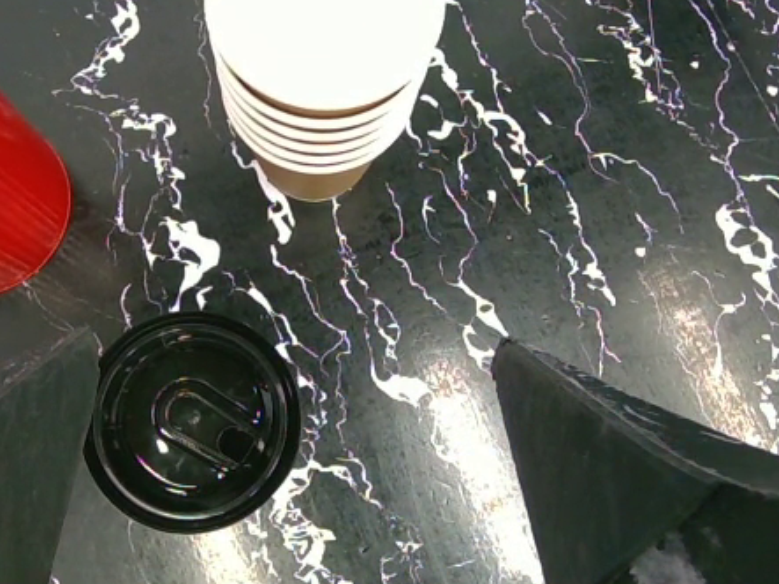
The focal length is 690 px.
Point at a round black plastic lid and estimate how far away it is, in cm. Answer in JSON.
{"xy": [190, 447], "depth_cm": 28.9}
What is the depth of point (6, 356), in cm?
37.4
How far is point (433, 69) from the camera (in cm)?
41.4
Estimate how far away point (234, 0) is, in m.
0.248
